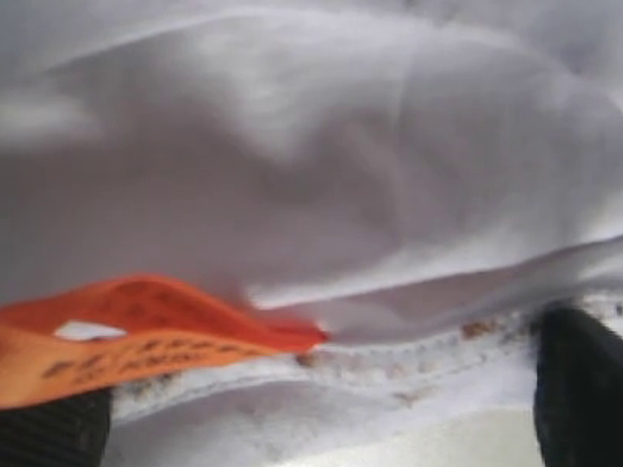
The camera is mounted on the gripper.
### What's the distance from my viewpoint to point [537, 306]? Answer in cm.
approximately 13.0 centimetres

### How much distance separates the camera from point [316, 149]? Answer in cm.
approximately 11.7 centimetres

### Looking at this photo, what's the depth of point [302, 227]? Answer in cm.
approximately 11.8 centimetres

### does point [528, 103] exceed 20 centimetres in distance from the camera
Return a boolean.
false

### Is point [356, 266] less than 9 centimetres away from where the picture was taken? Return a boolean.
false

